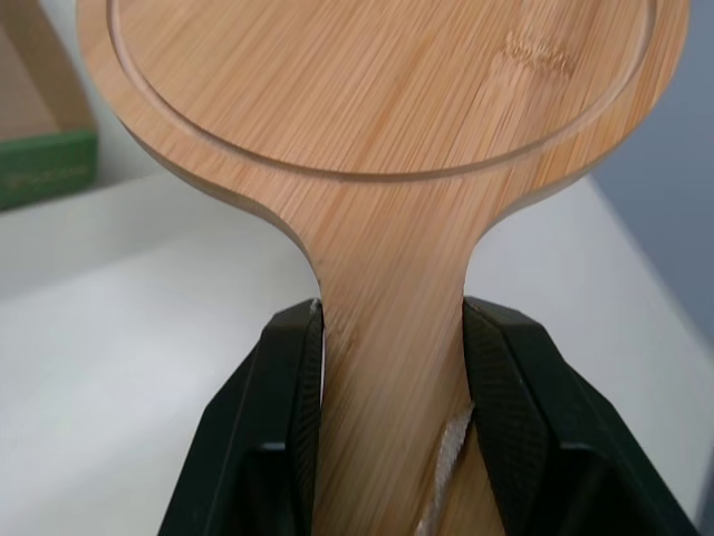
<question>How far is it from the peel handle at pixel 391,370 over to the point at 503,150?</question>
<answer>approx. 65 mm</answer>
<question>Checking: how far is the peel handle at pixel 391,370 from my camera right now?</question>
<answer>approx. 92 mm</answer>
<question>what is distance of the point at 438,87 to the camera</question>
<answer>approx. 123 mm</answer>
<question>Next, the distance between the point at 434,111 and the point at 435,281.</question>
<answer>approx. 51 mm</answer>
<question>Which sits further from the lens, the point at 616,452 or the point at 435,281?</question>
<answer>the point at 435,281</answer>
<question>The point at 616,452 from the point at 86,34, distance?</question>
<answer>approx. 162 mm</answer>
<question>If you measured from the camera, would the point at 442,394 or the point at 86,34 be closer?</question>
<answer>the point at 442,394</answer>
